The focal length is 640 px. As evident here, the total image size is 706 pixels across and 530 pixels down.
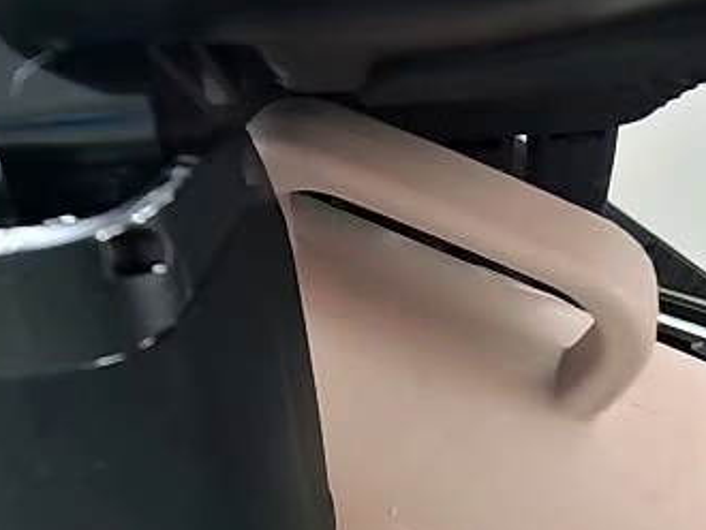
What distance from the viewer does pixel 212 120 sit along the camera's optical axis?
0.214ft

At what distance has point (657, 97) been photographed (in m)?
0.080

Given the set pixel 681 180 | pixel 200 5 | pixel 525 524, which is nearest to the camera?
pixel 200 5

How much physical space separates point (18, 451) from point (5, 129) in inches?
1.22

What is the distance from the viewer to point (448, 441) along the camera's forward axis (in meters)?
0.108

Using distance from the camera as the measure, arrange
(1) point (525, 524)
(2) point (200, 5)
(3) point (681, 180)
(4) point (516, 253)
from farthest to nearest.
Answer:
(3) point (681, 180) → (1) point (525, 524) → (4) point (516, 253) → (2) point (200, 5)

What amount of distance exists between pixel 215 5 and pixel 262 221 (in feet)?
0.084

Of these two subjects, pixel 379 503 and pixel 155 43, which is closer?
pixel 155 43

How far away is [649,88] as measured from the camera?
0.243 feet

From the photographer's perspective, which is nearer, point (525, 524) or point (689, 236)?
point (525, 524)

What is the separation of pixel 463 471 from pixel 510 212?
0.162ft

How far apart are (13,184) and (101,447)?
0.088 feet

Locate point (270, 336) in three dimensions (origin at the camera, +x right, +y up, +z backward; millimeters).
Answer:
(-9, -8, -73)

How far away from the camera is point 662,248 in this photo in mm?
353

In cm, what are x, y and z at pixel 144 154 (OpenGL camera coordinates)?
(-2.0, 1.0, -6.3)

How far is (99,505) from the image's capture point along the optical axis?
0.216ft

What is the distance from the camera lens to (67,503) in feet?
0.215

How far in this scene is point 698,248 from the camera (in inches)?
14.74

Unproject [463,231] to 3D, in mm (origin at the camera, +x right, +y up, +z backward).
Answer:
(14, 4, -83)

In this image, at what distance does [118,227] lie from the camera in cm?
5.8

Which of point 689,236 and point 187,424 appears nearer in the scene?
point 187,424
